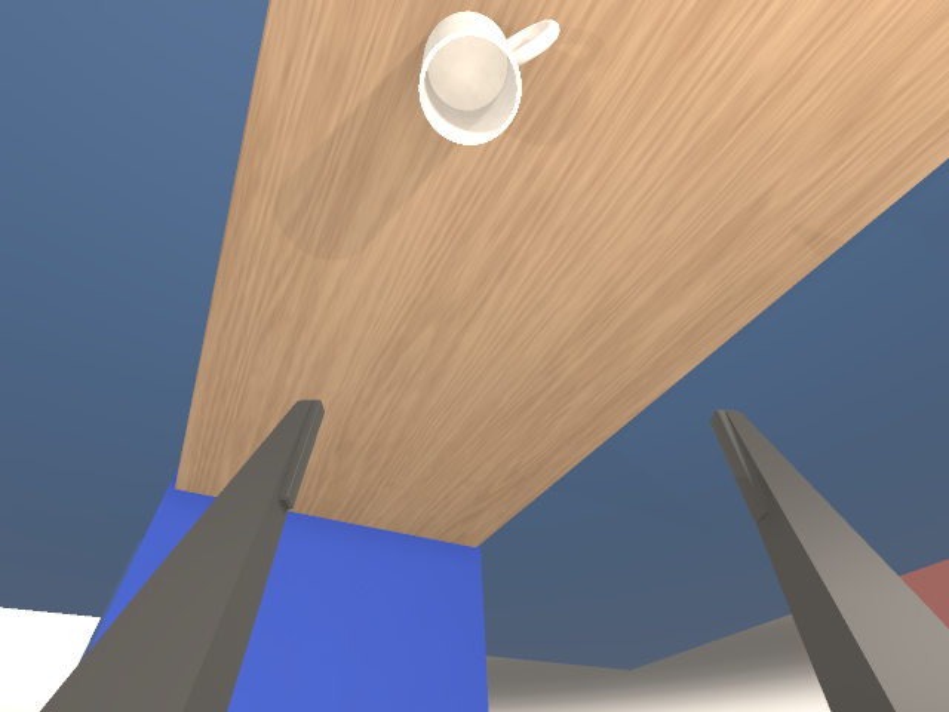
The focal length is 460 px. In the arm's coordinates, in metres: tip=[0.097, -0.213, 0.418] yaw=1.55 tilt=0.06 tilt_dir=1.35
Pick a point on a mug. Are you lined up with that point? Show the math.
Mug: at (476, 74)
Where the gripper would land: (468, 54)
Error right in the picture: about 0.007 m
Error up in the picture: about -0.014 m
Picture right, in the arm's axes = (cos(yaw), sin(yaw)) = (cos(1.55), sin(1.55)) = (0.021, 1.000)
Picture up, in the arm's axes = (-sin(yaw), cos(yaw)) = (-1.000, 0.021)
Move = error right * picture right + error up * picture up = 0.007 * (0.021, 1.000) + (-0.014) * (-1.000, 0.021) = (0.014, 0.007) m
New position = tip + move = (0.097, -0.213) + (0.014, 0.007) = (0.111, -0.206) m
Length of the move = sqrt(0.014^2 + 0.007^2) = 0.016 m
Lined up (within 0.02 m)? 0.016 < 0.02, so yes
